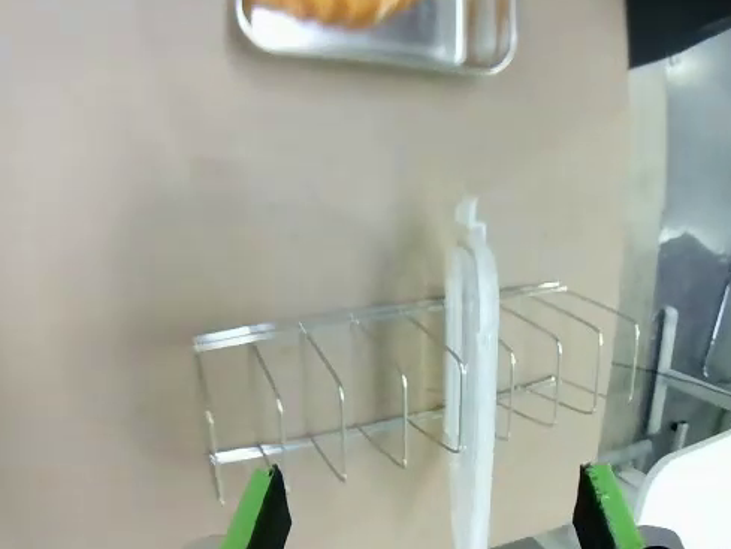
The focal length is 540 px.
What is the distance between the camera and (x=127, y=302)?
0.34m

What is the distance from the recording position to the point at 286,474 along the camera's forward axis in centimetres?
38.9

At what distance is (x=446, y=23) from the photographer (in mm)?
379

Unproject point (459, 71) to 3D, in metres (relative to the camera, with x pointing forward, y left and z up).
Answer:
(0.371, -0.066, 0.148)

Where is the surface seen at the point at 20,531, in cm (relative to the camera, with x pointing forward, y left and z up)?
(32.3, 26.9, -19.0)

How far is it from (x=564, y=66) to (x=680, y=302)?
171.7 cm

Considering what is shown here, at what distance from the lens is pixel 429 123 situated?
0.39 metres

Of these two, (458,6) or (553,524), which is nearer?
(458,6)

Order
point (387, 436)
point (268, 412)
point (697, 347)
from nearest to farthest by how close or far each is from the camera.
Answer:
point (268, 412) < point (387, 436) < point (697, 347)

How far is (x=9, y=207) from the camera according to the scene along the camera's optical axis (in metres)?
0.30

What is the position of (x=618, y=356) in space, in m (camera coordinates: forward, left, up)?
(1.697, -0.860, -0.273)

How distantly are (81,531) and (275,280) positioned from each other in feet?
0.81

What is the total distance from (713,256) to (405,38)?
1976mm

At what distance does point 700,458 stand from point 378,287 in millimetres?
518

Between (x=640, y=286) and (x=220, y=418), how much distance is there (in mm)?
1685

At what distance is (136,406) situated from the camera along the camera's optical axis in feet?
1.13

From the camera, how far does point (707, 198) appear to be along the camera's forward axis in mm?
1773

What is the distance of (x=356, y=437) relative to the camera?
0.40 metres

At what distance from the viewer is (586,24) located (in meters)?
0.42

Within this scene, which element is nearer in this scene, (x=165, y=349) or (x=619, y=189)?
(x=165, y=349)

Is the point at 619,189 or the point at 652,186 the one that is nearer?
the point at 619,189

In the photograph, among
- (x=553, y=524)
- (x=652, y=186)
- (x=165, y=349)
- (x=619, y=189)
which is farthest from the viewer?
(x=652, y=186)

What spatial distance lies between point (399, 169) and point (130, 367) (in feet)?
0.76
